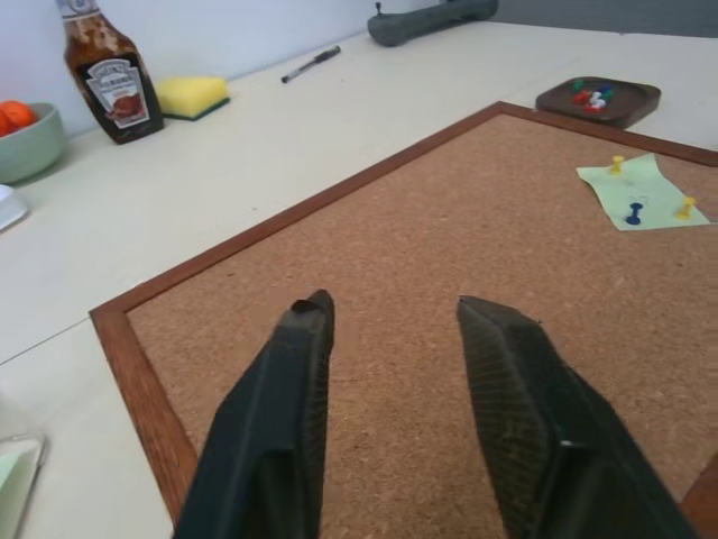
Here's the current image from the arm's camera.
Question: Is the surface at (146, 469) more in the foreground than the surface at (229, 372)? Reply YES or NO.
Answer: YES.

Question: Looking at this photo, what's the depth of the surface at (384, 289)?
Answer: 0.253 m.

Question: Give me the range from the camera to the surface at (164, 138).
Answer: 0.507 m.

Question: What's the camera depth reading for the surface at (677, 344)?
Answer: 0.197 m.

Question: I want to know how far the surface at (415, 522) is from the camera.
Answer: 0.157 m.

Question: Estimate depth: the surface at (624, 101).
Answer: 0.388 m.

